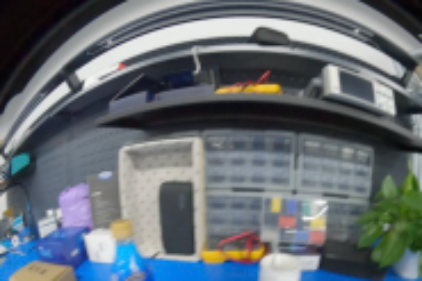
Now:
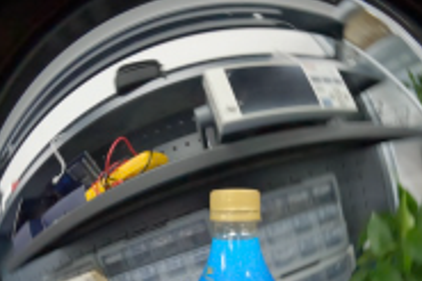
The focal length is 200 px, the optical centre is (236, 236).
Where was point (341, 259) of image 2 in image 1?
[361, 204]
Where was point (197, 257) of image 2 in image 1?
[277, 158]
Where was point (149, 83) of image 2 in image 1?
[279, 46]
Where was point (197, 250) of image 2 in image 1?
[279, 153]
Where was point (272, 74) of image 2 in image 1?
[358, 81]
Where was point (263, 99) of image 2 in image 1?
[350, 90]
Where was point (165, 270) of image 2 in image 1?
[251, 159]
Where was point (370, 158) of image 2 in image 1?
[402, 159]
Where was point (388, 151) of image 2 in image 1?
[418, 162]
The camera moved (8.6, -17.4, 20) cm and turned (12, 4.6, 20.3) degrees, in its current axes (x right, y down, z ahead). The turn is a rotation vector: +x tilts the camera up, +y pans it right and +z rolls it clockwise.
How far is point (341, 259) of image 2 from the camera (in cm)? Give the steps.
Same point in image 1: (361, 204)
Lens distortion: too large to triangulate
Depth ≈ 42.9 cm
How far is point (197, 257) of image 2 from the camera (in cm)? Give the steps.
Same point in image 1: (277, 158)
Lens distortion: too large to triangulate
Depth ≈ 39.0 cm
